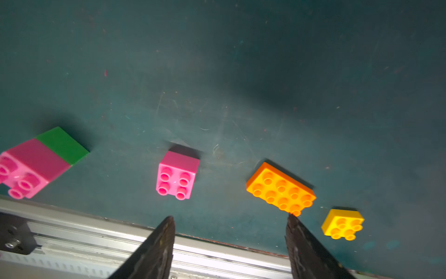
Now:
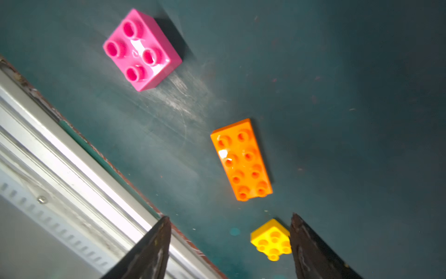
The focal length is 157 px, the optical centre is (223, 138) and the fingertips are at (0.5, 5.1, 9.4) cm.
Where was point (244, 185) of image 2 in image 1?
[293, 204]
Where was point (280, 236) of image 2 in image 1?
[346, 220]
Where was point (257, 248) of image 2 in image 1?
[332, 237]
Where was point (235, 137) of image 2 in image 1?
[264, 183]
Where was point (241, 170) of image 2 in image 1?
[283, 197]
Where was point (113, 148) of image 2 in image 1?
[193, 228]
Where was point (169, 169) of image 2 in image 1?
[234, 221]
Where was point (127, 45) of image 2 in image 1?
[168, 184]
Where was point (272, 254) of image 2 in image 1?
[348, 235]
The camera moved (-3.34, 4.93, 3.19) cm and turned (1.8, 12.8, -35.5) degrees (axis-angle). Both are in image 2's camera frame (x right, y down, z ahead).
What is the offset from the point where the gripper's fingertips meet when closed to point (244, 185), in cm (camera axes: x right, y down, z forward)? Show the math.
In image 1: (293, 204)
Lens distortion: small, but non-square pixels can throw off triangulation
Depth by eye ≈ 13.1 cm
Right of the camera ≈ 1.8 cm
Down from the camera ≈ 3.7 cm
From the fingertips = (right, down, depth) - fingertips = (1.8, 3.7, 13.1) - (0.5, 5.1, 9.4) = (1.3, -1.4, 3.7) cm
Between the fingers? no
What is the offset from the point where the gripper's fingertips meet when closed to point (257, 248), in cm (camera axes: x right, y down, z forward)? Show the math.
In image 1: (332, 237)
Lens distortion: small, but non-square pixels can throw off triangulation
Depth by eye ≈ 15.8 cm
Right of the camera ≈ 3.5 cm
Down from the camera ≈ 10.3 cm
From the fingertips = (right, down, depth) - fingertips = (3.5, 10.3, 15.8) - (0.5, 5.1, 9.4) = (3.0, 5.2, 6.4) cm
Between the fingers? no
